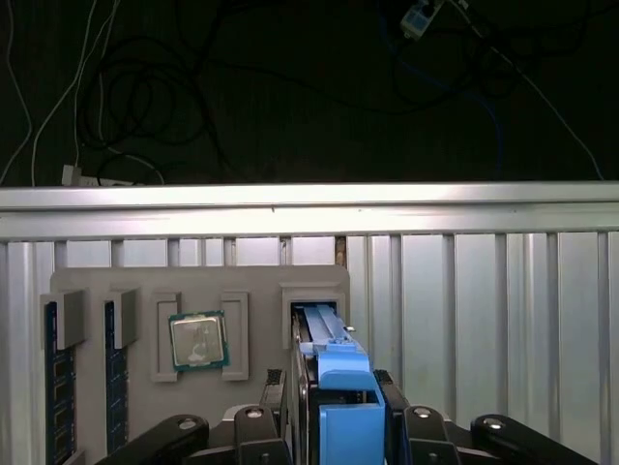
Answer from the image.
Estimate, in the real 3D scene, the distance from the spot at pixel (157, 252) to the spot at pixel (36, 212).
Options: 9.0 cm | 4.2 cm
9.0 cm
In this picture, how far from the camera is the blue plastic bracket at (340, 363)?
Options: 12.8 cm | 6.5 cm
12.8 cm
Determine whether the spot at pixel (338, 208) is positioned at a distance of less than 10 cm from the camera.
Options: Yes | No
No
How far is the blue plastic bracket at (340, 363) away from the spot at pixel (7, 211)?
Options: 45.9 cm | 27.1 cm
27.1 cm
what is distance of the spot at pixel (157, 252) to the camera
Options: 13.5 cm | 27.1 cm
27.1 cm
